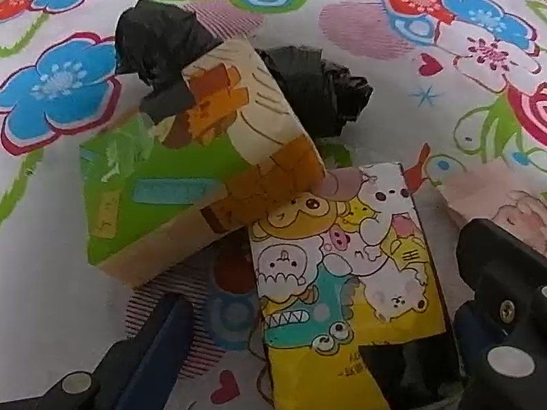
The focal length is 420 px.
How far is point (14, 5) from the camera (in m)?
0.227
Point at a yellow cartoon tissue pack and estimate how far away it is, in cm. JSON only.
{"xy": [359, 345], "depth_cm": 9.5}
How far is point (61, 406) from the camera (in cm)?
6.1
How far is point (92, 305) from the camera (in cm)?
11.6
